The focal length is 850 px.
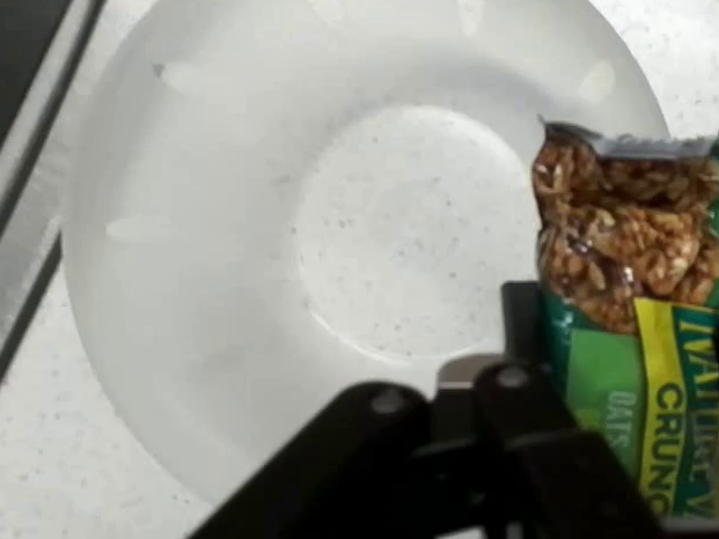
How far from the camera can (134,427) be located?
1.021 ft

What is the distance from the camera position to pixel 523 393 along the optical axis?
0.121 metres

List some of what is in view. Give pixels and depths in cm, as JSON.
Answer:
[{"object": "bowl", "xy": [190, 298], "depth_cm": 33.2}]

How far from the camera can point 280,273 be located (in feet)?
1.160

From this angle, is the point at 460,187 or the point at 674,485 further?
the point at 460,187

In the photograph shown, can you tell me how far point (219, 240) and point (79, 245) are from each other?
2.02 inches

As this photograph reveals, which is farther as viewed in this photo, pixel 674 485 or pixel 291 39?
pixel 291 39

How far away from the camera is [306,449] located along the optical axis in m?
0.112

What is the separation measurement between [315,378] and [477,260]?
8.0cm

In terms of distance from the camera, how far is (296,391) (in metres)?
0.342

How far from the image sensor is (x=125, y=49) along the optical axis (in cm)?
29.1

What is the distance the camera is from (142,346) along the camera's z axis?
0.321 meters

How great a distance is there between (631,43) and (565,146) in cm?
18.5

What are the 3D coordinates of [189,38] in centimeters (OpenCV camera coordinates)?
(-5.6, -7.8, 29.6)

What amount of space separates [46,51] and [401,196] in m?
0.156

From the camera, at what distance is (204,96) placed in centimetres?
30.9

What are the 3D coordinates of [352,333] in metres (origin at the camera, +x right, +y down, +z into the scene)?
(-0.002, 0.026, 0.352)
